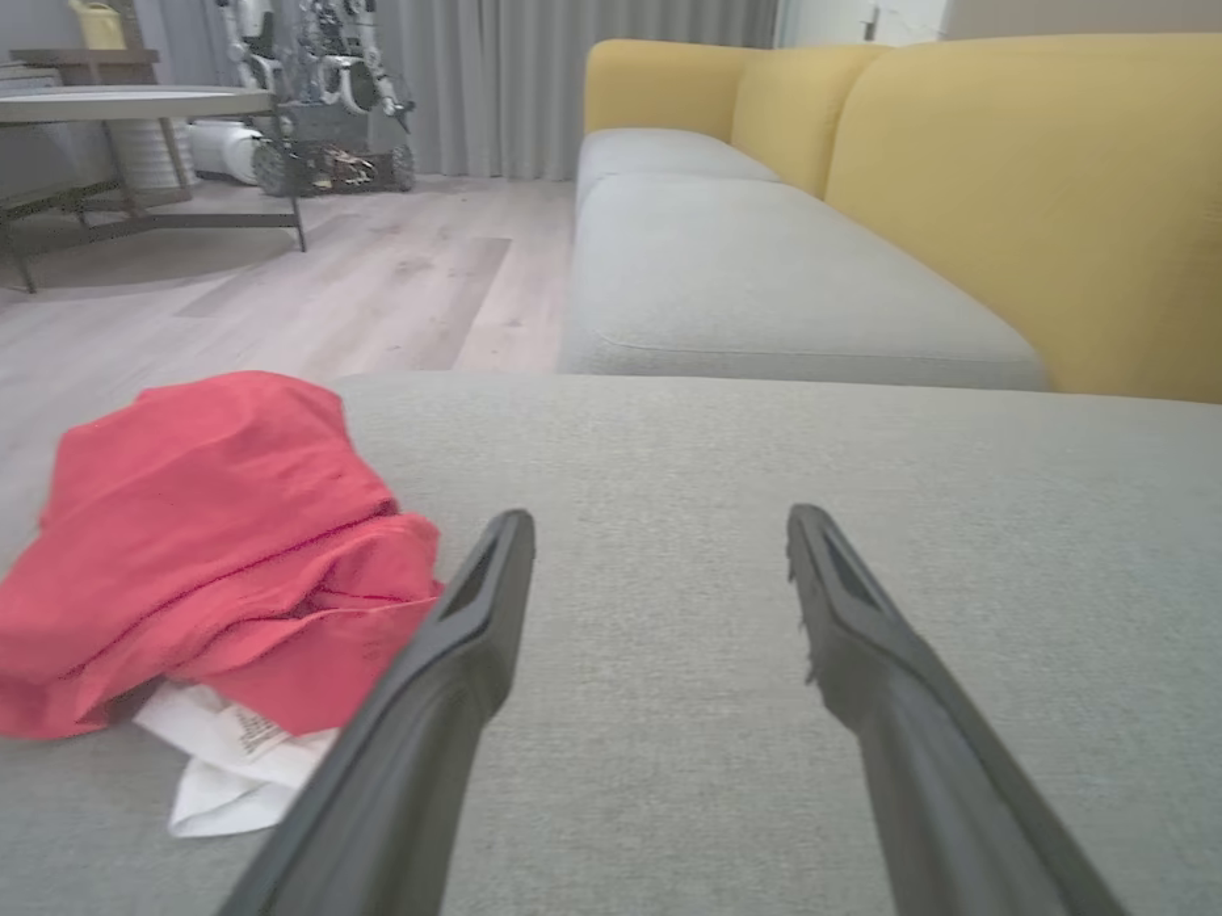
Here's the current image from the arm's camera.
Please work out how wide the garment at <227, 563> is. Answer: 152 mm
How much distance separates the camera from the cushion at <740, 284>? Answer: 777 mm
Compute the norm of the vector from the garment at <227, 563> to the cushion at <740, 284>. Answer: 661 mm
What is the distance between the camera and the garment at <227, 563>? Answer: 228 mm
